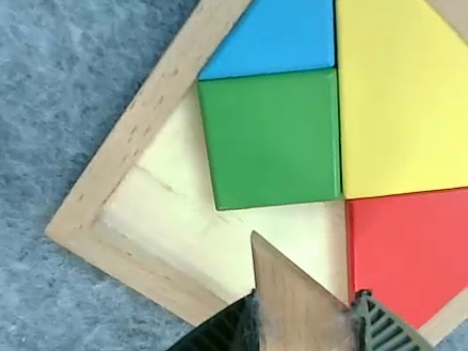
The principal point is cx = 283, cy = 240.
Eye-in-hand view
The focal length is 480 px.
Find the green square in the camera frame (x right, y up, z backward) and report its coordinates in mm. (-3, 27, -128)
